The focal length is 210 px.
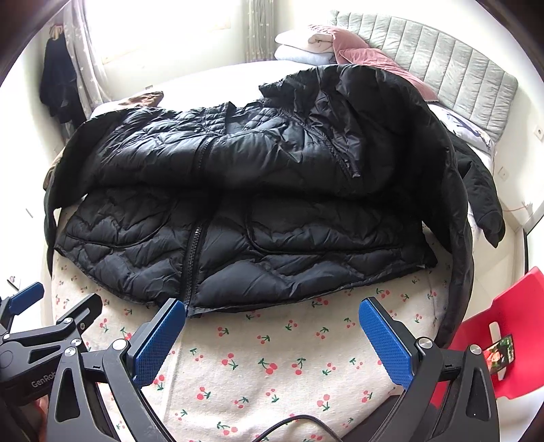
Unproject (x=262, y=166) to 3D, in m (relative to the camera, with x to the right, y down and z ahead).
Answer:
(-0.010, -0.082, 0.235)

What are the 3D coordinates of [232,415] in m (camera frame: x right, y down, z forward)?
(-0.036, 0.164, 0.140)

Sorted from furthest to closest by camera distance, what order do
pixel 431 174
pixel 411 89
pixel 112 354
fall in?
pixel 431 174 > pixel 411 89 > pixel 112 354

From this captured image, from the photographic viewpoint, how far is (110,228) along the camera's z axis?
22.1 centimetres

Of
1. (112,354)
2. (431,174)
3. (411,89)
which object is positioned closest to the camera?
(112,354)

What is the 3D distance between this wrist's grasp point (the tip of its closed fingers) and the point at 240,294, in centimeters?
6.8

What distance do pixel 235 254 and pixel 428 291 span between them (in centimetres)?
25.2

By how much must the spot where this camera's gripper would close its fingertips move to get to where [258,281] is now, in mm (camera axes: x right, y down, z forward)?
(-13, 4, 64)

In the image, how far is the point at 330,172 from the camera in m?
0.236

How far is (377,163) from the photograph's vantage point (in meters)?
0.225

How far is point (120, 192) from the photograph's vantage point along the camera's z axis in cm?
26.2

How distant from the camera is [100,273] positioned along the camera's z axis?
19.0cm

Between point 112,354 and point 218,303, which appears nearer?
point 112,354

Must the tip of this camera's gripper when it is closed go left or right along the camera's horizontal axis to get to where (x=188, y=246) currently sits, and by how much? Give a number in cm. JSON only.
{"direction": "left", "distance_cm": 9.0}

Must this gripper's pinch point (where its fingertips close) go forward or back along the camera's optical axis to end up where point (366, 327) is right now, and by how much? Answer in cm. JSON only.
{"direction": "back", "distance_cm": 3.2}

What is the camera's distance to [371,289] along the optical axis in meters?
0.221

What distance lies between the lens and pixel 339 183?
238 mm

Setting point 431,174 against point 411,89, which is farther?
point 431,174

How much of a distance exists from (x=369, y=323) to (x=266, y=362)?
123 mm

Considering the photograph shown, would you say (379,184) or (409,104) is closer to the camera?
(409,104)

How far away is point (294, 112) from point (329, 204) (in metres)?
0.169

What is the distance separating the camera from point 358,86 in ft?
0.588

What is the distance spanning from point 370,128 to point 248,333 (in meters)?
0.268

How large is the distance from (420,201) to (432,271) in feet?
0.331

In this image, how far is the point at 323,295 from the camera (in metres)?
0.201

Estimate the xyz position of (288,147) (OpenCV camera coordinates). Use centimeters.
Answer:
(2.0, -11.0, 24.2)

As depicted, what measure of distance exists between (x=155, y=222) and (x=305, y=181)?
0.189 meters
